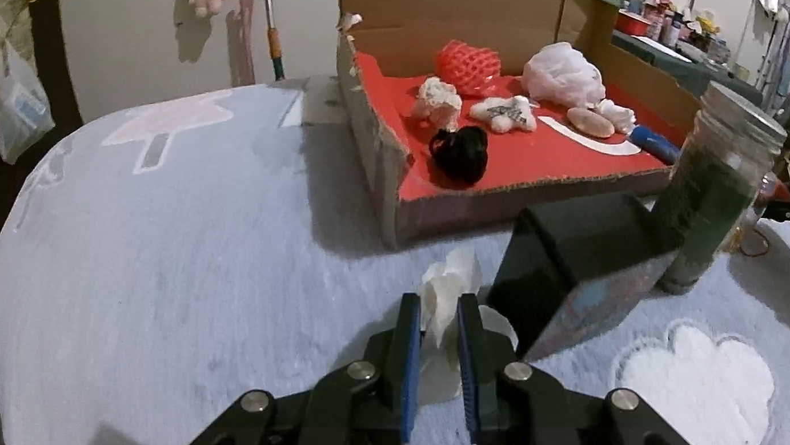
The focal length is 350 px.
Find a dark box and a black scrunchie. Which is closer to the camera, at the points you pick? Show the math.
Dark box: at (586, 259), depth ≈ 11.5 cm
Black scrunchie: at (460, 157), depth ≈ 21.6 cm
Depths: 11.5 < 21.6
Closer: dark box
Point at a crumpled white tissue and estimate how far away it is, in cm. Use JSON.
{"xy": [446, 297], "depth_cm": 11.9}
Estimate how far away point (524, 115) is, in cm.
30.0
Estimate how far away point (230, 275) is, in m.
0.162
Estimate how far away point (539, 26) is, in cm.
39.4
